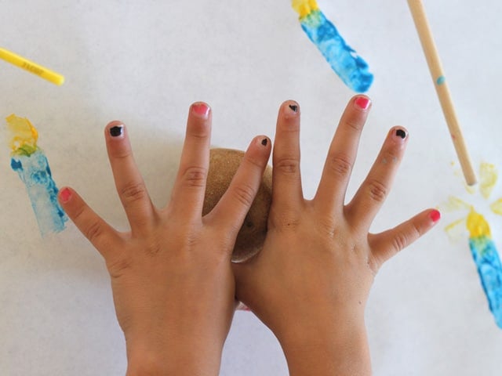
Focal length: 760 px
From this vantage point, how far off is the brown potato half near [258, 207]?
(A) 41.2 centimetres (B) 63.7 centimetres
(A)
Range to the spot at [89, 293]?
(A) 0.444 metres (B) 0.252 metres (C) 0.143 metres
(A)
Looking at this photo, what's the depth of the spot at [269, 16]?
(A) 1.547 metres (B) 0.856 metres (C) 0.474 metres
(C)
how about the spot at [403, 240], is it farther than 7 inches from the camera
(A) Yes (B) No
(A)
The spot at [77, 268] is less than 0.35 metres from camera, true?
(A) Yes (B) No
(B)
